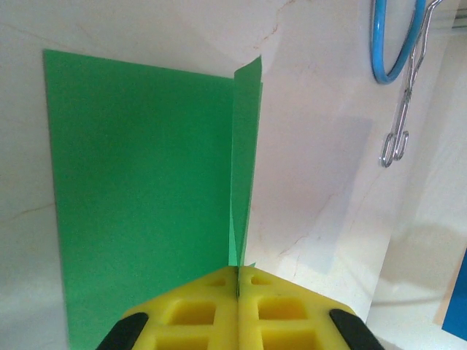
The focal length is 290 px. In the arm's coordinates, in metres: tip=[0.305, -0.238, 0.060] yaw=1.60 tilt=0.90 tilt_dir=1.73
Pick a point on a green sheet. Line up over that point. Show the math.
Green sheet: at (151, 179)
Where the gripper would land: (157, 237)
Offset right in the picture ~ 0.000 m
Offset up in the picture ~ 0.026 m
Picture right, in the arm's axes = (cos(yaw), sin(yaw)) = (cos(1.60), sin(1.60)) = (-0.029, 1.000)
Picture up, in the arm's axes = (-sin(yaw), cos(yaw)) = (-1.000, -0.029)
Move = offset right * picture right + offset up * picture up = 0.000 * (-0.029, 1.000) + 0.026 * (-1.000, -0.029) = (-0.026, -0.001) m
Goal = tip + move = (0.305, -0.238) + (-0.026, -0.001) = (0.279, -0.239) m
Distance to move = sqrt((-0.026)**2 + (-0.001)**2) = 0.026 m
Lined up before the move (within 0.02 m)? 0.026 >= 0.02, so no
